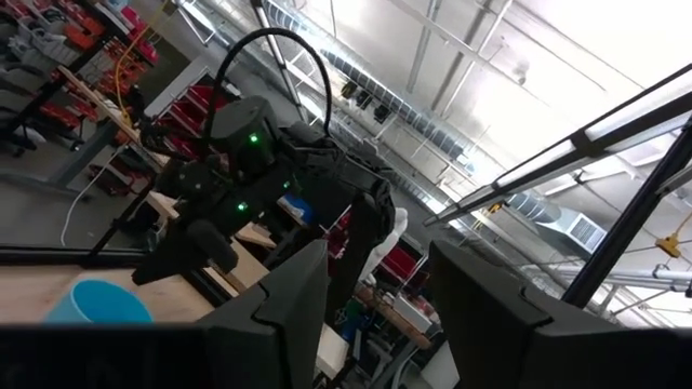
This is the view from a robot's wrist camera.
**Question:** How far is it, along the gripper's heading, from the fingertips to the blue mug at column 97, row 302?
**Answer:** 207 millimetres

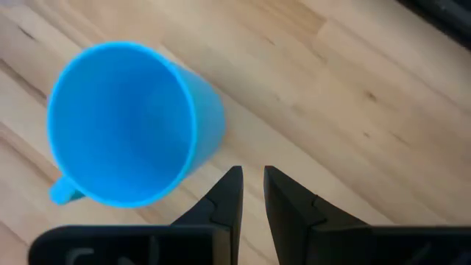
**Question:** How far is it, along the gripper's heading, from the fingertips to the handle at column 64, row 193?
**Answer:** 30 millimetres

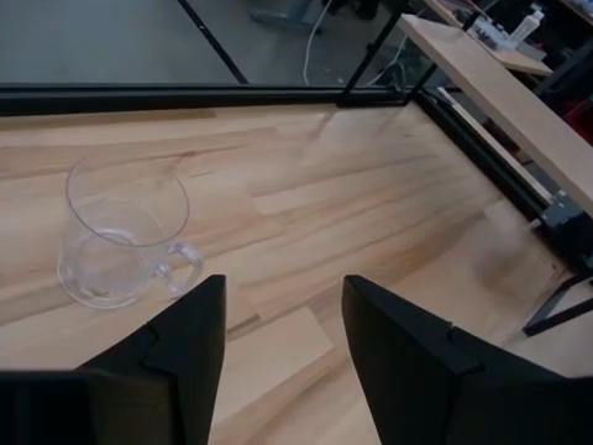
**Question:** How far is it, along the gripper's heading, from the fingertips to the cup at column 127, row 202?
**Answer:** 227 millimetres

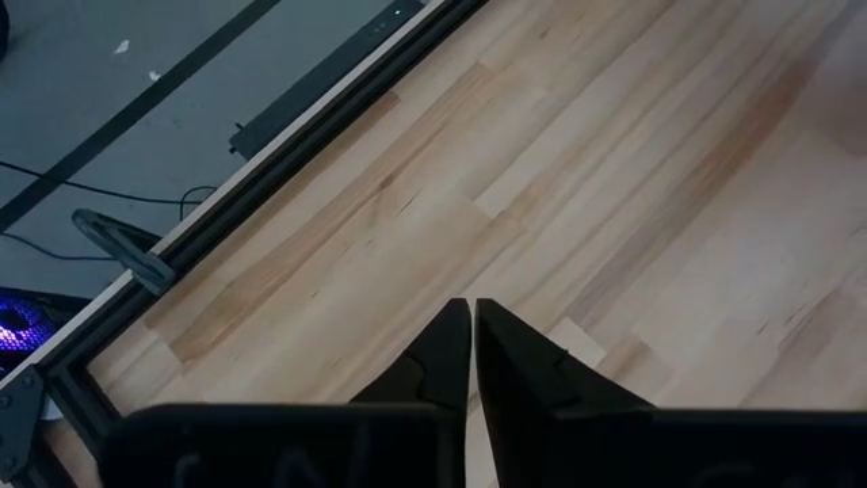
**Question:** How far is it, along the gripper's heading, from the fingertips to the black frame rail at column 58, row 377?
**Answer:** 192 millimetres

